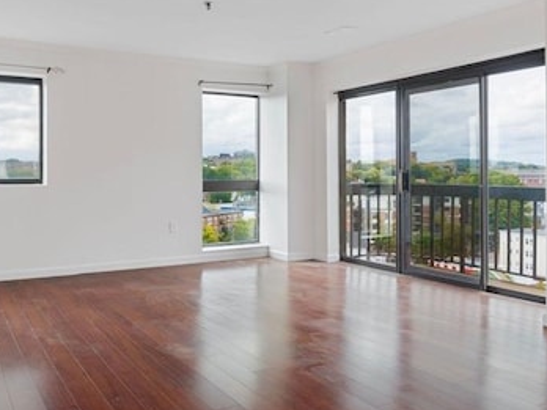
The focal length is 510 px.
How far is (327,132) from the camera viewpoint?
6.28m

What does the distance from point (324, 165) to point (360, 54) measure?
134cm

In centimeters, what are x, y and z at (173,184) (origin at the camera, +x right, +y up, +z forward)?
(-116, 24, 581)

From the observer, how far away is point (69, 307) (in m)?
3.91

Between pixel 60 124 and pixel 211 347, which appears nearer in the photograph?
pixel 211 347

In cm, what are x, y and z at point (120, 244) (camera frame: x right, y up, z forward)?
(-168, -43, 545)

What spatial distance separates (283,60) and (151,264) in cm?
285

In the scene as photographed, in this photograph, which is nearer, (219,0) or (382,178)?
(219,0)

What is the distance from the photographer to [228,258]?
6310 millimetres

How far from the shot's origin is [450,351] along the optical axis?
334 centimetres

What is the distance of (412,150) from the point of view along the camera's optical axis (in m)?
5.58

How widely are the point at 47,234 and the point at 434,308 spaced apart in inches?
141

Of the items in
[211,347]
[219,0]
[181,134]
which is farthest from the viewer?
[181,134]

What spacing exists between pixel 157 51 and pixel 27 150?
174cm

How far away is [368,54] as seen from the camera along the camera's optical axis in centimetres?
571

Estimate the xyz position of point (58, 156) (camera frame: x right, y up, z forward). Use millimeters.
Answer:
(-2189, 494, 4954)

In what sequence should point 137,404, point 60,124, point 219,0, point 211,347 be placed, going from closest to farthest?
point 137,404 → point 211,347 → point 219,0 → point 60,124

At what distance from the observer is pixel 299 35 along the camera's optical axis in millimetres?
4996

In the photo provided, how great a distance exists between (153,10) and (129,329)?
2.46 meters

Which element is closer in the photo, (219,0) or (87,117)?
(219,0)

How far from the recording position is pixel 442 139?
17.3 ft

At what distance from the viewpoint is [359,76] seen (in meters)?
5.84

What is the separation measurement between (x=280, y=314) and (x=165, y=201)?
7.70 ft
